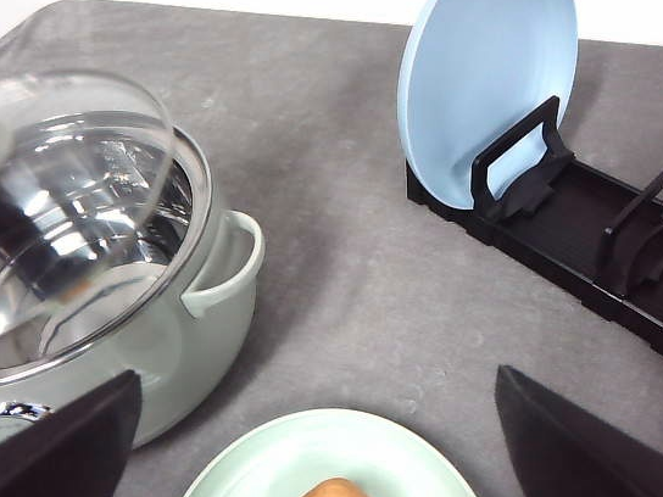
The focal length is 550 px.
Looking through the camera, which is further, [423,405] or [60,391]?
[423,405]

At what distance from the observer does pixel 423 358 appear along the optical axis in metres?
0.414

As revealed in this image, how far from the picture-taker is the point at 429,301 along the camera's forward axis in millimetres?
445

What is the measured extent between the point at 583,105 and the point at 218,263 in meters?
0.425

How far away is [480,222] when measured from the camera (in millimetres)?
464

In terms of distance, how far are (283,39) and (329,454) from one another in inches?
22.15

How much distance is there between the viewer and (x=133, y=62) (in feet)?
2.465

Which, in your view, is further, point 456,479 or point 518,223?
point 518,223

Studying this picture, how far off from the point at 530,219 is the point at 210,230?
0.907ft

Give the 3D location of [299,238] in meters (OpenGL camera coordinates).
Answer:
(-0.030, 0.010, -0.508)

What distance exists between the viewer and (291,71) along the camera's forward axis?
2.259ft

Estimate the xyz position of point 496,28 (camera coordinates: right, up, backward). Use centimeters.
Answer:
(13.0, 17.3, -44.1)

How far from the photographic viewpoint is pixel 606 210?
472 millimetres

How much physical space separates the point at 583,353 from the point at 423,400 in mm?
119

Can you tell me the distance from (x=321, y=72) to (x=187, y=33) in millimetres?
239

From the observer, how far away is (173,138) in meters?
0.405

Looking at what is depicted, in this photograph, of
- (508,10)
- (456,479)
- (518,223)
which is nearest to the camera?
(456,479)

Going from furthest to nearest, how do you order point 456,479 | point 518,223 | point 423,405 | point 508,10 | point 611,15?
point 611,15, point 518,223, point 508,10, point 423,405, point 456,479

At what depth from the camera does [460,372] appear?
0.404 m

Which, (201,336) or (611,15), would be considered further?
(611,15)

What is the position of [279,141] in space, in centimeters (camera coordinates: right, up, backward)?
(-5.7, 11.7, -60.3)

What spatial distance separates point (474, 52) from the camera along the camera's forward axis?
43.8cm

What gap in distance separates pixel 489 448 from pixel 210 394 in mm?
204
